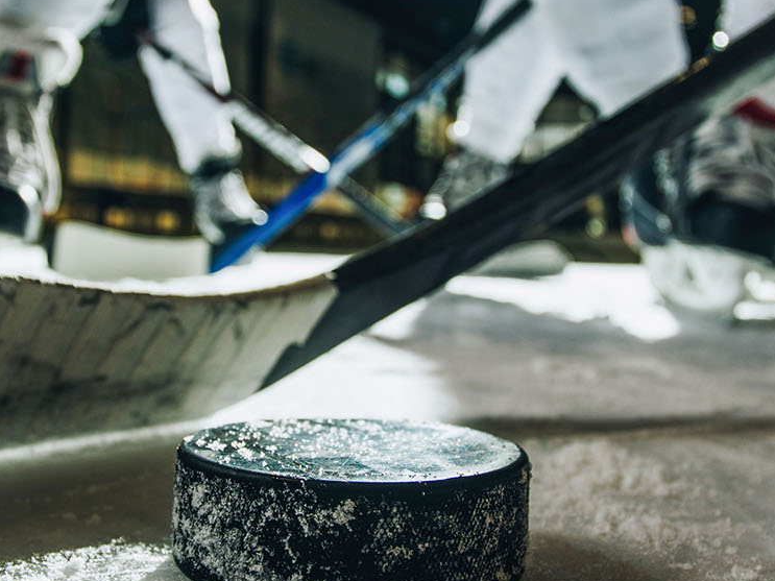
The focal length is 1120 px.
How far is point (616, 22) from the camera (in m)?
0.830
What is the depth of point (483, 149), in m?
1.322
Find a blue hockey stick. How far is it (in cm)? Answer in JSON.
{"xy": [367, 138], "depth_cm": 117.2}
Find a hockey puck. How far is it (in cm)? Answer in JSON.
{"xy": [350, 515], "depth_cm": 27.2}
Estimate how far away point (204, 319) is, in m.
0.400
